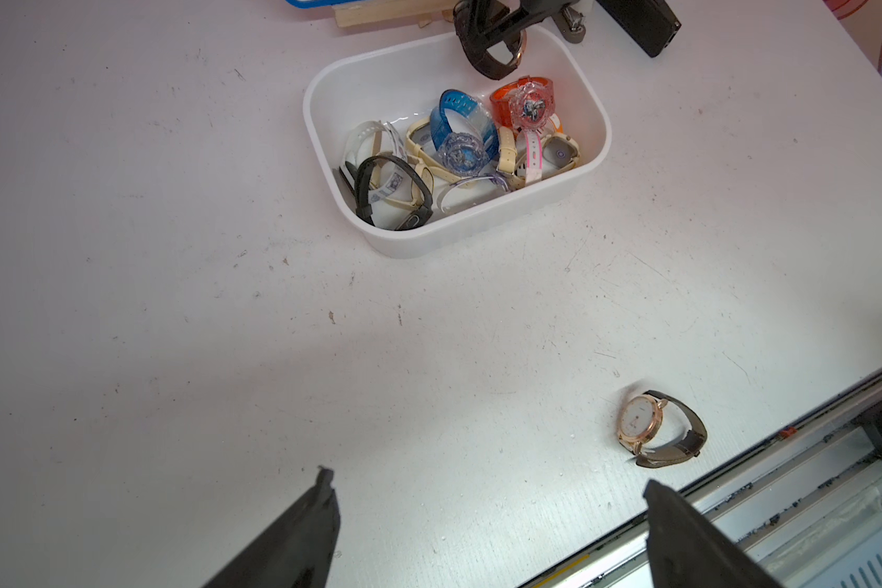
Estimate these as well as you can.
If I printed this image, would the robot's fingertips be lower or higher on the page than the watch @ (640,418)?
lower
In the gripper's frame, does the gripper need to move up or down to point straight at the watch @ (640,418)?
down
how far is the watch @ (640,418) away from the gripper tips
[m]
0.227
